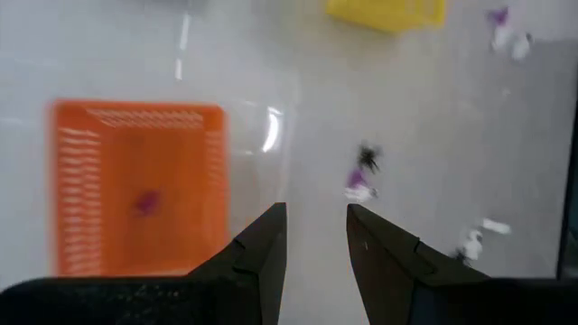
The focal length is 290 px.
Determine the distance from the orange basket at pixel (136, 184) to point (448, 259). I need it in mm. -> about 255 mm
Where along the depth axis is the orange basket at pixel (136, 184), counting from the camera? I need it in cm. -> about 25.5 cm
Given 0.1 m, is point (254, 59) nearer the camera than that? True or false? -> false
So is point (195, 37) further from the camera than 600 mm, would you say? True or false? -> false
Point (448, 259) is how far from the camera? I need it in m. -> about 0.066 m
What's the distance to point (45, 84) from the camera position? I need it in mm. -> about 236 mm
